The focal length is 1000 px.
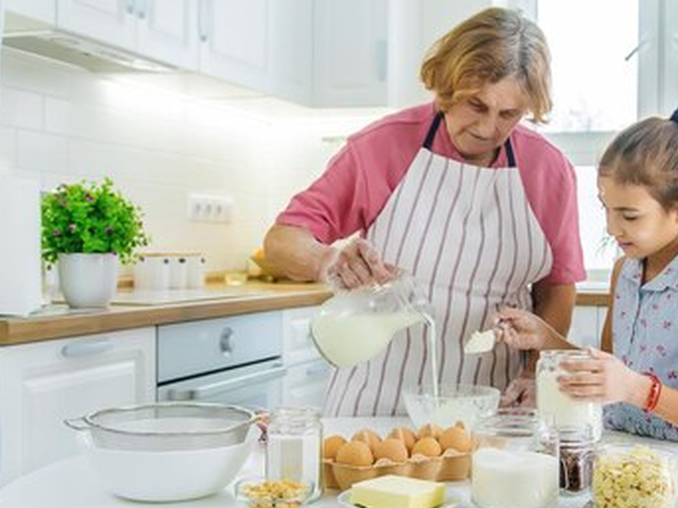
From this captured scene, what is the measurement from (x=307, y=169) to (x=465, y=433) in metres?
2.79

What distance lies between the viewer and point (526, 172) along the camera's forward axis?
190 centimetres

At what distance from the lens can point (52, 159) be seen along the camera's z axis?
2.89 m

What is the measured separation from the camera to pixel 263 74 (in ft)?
10.8

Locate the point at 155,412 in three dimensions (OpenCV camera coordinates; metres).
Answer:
(-0.23, 0.20, 1.28)

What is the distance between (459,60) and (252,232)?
231cm

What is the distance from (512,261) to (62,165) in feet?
5.04

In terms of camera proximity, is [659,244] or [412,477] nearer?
[412,477]

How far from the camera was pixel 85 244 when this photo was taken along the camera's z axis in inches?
91.8

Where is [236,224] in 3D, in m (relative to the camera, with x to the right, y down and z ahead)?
(-0.38, -0.11, 3.80)

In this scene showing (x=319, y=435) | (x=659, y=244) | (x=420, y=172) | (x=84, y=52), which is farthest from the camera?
(x=84, y=52)

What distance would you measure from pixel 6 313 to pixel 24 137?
2.82 feet

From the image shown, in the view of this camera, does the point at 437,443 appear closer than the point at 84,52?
Yes

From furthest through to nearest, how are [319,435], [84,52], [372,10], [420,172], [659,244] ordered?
[372,10]
[84,52]
[420,172]
[659,244]
[319,435]

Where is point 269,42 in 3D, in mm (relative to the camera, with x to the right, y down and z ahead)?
(-222, -690, 3321)

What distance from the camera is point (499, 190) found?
1.89 meters

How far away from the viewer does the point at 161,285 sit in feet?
9.99

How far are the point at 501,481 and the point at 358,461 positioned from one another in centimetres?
18

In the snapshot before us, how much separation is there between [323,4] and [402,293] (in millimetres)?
2282

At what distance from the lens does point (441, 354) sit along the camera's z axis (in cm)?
187

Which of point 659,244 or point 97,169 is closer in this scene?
point 659,244

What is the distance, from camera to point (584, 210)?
12.4 feet

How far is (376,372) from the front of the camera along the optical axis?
183 cm
